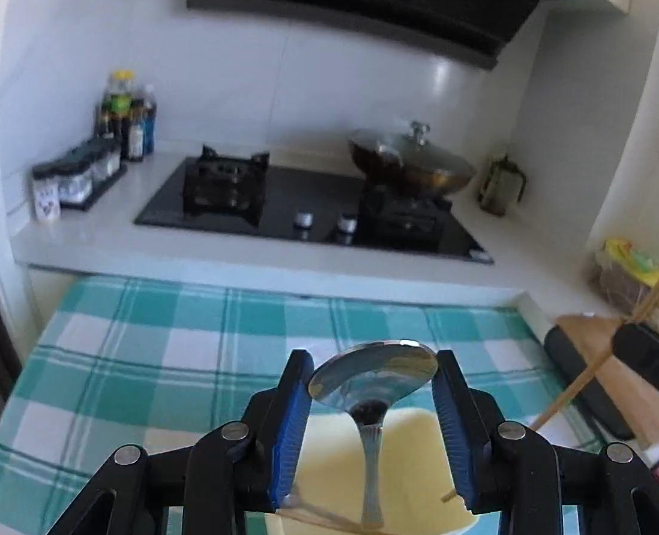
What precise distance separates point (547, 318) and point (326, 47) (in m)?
0.899

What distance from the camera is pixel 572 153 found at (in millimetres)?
818

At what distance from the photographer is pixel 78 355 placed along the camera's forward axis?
42.2cm

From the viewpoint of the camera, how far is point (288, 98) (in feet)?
3.255

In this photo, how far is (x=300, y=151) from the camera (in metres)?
1.079

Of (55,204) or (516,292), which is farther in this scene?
(516,292)

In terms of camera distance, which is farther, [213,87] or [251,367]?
[213,87]

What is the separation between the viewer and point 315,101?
1004 millimetres

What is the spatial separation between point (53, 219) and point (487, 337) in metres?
0.857

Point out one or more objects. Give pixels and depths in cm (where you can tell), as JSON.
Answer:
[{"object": "chopstick", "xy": [343, 526]}, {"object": "metal spoon", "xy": [373, 379]}, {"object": "teal checked tablecloth", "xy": [133, 349], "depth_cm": 46.0}, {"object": "lidded wok", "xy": [412, 164], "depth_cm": 71.5}, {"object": "hob", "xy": [314, 212]}]

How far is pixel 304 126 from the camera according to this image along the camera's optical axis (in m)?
1.042

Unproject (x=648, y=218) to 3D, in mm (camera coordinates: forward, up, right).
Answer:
(710, 132, 842)

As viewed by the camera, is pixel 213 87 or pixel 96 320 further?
pixel 213 87

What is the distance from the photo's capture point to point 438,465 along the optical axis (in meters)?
0.291

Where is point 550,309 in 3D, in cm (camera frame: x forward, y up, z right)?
(64.5, -8.5, 43.8)

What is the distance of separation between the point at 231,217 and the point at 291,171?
1.180 feet

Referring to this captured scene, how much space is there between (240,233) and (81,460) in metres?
0.475

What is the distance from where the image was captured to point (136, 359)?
0.449 m
